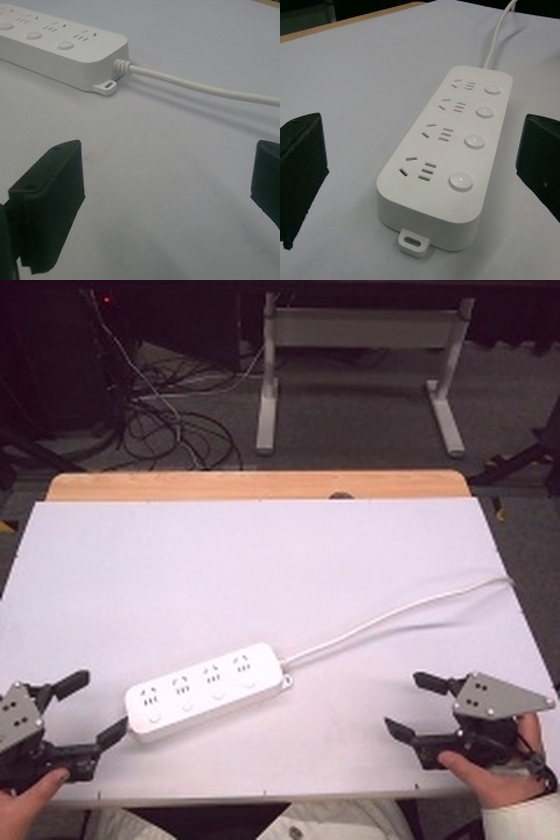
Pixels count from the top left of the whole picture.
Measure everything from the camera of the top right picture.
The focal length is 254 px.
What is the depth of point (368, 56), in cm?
39.7
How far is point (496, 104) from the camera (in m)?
0.232
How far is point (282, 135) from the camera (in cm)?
8.4
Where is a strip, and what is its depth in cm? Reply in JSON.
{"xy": [448, 152], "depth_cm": 18.3}
